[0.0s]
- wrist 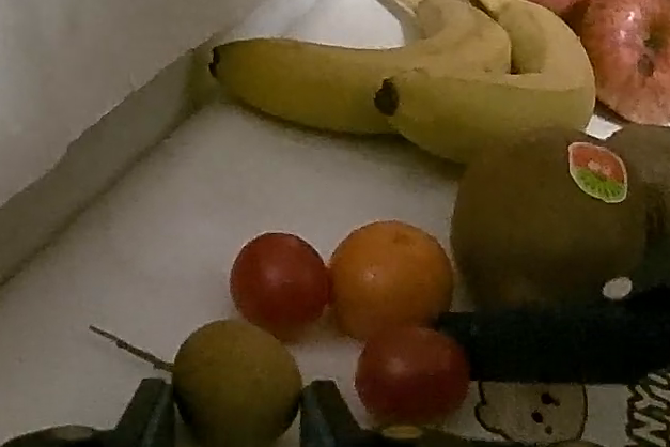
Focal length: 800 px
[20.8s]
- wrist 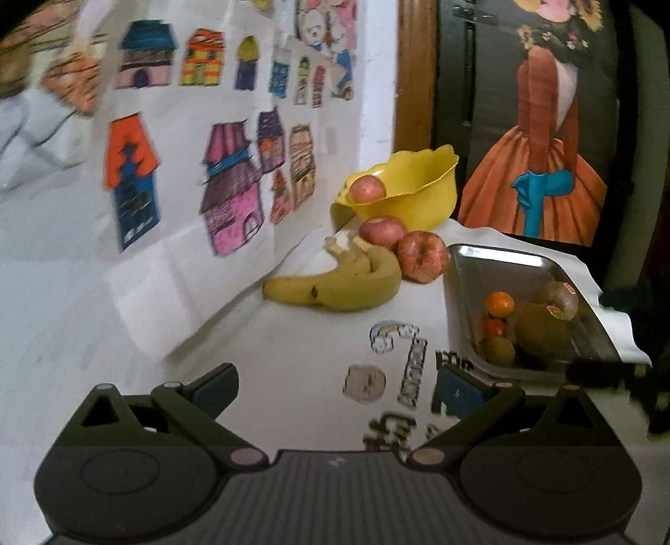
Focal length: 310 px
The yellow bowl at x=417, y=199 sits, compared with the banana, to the right in the photo.
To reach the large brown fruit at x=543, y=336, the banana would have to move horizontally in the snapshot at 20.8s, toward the right.
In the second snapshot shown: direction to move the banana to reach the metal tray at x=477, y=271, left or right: right
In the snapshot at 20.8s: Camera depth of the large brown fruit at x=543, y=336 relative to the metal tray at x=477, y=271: closer.
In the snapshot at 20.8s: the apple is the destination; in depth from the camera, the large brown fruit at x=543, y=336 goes farther
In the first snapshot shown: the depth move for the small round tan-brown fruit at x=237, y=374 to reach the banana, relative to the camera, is farther
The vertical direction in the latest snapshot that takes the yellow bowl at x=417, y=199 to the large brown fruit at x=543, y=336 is down.
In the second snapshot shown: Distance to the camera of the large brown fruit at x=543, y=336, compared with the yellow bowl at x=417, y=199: closer.
